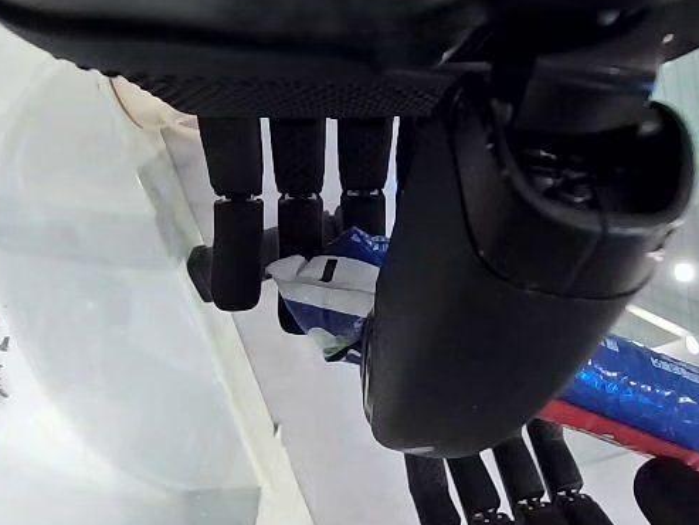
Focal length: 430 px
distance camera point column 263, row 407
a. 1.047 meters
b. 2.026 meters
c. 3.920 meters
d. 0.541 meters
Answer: d.
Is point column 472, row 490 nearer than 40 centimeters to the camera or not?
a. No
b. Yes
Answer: b.
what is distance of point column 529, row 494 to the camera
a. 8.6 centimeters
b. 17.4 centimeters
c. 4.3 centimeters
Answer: b.
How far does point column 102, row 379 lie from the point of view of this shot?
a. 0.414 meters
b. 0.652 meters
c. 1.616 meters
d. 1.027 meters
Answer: a.
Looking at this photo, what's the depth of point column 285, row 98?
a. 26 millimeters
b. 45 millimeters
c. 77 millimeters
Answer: c.
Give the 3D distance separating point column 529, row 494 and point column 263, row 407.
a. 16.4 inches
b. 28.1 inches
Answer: a.
